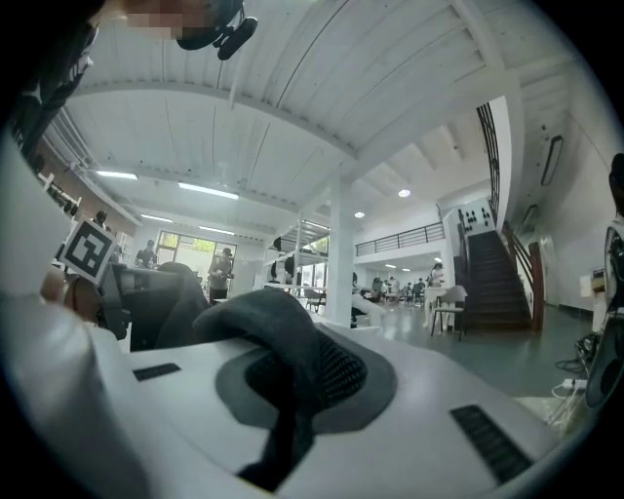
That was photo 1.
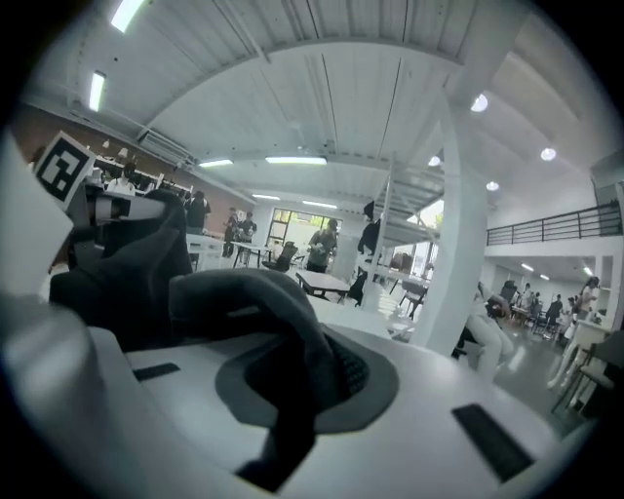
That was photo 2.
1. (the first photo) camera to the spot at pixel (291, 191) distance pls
roughly 292 cm
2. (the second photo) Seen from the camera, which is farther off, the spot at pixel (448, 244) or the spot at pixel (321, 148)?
the spot at pixel (321, 148)
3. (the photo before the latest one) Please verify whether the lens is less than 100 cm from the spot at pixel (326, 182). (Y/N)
N
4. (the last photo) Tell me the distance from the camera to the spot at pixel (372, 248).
roughly 106 cm
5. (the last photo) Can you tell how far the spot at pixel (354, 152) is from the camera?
roughly 228 cm
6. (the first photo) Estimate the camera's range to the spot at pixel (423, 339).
roughly 177 cm
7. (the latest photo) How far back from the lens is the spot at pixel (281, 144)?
roughly 246 cm
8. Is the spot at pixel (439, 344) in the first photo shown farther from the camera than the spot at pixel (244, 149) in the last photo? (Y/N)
N
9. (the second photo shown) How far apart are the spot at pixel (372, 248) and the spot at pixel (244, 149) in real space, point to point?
roughly 347 cm
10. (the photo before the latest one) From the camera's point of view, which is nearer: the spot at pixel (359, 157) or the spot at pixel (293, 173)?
the spot at pixel (359, 157)
